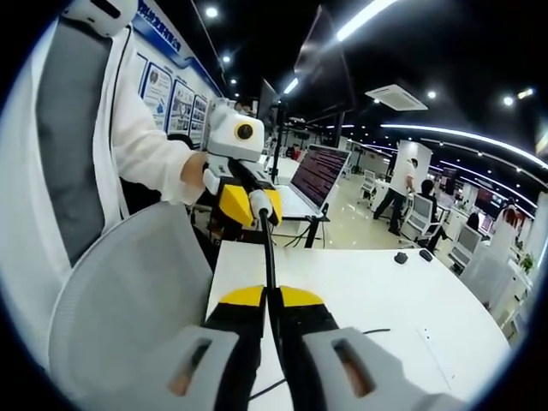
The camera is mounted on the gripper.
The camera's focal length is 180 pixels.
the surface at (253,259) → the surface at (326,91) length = 616 millimeters
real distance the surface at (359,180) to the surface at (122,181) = 5834 millimeters
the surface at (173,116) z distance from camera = 2077 millimeters
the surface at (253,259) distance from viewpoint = 564 millimeters
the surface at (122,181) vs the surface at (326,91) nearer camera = the surface at (122,181)
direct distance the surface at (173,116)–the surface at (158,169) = 2514 millimeters
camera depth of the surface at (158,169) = 272 millimeters
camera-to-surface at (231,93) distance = 4004 millimeters
